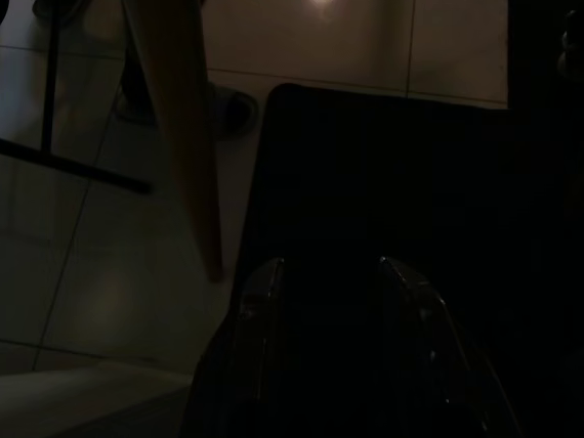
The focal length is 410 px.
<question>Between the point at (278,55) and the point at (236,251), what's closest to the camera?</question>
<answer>The point at (236,251).</answer>
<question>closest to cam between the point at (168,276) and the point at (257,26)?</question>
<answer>The point at (168,276).</answer>
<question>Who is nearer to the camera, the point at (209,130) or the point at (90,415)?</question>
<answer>The point at (90,415).</answer>
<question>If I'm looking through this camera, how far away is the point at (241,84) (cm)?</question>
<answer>88.1 cm.</answer>
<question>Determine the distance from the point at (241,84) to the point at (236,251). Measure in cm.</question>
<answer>36.5 cm.</answer>
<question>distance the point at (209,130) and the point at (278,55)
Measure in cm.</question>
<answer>57.6 cm.</answer>
